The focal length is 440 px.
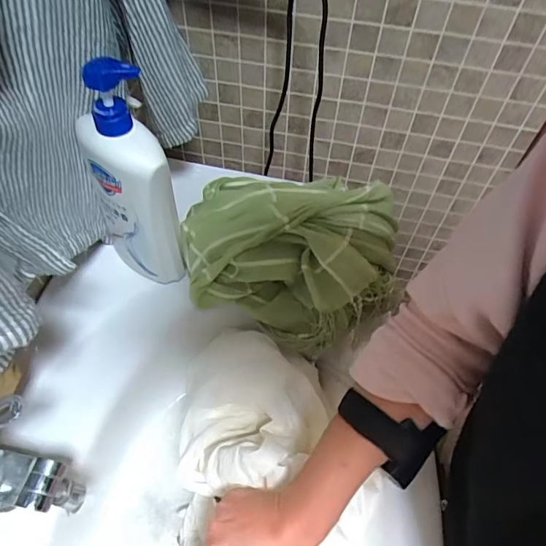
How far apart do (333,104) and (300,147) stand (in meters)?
0.107

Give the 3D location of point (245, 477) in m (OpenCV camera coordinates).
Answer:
(-0.027, 0.201, 0.431)

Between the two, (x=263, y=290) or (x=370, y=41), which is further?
(x=370, y=41)

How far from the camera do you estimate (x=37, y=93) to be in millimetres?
408

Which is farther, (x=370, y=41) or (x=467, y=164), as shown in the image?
(x=467, y=164)

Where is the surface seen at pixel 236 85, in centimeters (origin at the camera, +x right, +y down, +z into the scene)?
(-6.0, -31.1, 72.8)

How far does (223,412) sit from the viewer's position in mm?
504

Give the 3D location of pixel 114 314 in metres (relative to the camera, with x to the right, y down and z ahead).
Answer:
(-0.205, 0.053, 0.568)

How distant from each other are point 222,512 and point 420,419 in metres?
0.190

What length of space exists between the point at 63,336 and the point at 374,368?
39.1cm

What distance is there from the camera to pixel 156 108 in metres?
0.534

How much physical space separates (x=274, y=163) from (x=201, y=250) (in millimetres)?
375

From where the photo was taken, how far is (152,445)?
591mm

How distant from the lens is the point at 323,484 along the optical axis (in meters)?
0.359

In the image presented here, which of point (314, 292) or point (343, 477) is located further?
point (314, 292)

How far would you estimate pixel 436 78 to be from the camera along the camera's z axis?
65.2 centimetres

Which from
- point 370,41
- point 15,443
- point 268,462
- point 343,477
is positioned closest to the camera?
point 343,477

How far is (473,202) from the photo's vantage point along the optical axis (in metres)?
0.832

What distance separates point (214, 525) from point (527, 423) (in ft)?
0.871

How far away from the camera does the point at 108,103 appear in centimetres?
41.4

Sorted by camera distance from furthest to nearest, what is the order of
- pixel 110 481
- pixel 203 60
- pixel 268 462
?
pixel 203 60, pixel 110 481, pixel 268 462

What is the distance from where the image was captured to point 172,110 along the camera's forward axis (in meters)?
0.543

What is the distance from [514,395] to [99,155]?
428mm
